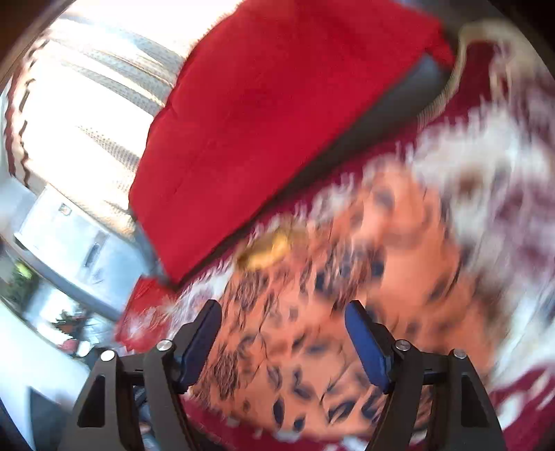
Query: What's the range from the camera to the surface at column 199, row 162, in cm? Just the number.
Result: 56.5
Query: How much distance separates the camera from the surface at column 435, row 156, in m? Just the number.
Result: 0.225
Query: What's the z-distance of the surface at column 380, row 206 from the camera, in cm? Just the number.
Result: 24.7
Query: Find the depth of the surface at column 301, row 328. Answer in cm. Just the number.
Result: 22.9
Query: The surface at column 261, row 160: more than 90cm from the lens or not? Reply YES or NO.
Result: NO.
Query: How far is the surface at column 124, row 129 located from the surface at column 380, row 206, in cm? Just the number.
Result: 107.5
